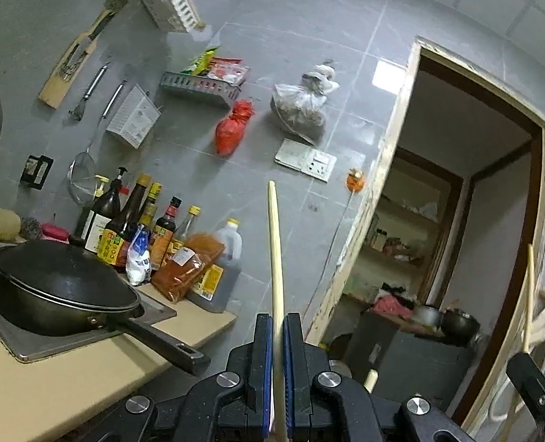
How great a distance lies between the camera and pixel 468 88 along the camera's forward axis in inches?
38.11

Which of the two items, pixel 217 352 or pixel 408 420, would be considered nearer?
pixel 408 420

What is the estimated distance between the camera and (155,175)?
2.999ft

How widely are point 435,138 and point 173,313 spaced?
2146 mm

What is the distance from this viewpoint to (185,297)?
746 mm

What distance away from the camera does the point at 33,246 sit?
15.57 inches

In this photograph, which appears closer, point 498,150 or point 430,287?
point 498,150

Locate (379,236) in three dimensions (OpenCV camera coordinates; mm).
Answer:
(815, 109, 2106)

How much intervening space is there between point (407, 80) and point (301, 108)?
46.0cm

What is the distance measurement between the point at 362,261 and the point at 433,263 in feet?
1.821

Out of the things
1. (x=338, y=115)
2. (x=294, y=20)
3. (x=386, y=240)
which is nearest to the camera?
(x=338, y=115)

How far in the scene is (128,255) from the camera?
664mm

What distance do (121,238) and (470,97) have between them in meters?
1.778

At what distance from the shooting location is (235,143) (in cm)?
86.1

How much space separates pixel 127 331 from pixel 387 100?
98.3 centimetres

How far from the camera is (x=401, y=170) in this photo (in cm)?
218.5

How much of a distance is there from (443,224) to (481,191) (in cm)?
42.0

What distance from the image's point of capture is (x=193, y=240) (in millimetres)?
785

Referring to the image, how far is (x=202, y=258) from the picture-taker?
730 mm

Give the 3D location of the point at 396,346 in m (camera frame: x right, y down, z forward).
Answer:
(0.531, 0.521, 1.066)

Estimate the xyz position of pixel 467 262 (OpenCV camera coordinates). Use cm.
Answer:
(126.5, 23.7, 156.2)

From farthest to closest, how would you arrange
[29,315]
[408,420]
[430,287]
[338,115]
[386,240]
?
[386,240], [430,287], [338,115], [29,315], [408,420]

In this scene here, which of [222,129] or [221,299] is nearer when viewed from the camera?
[221,299]
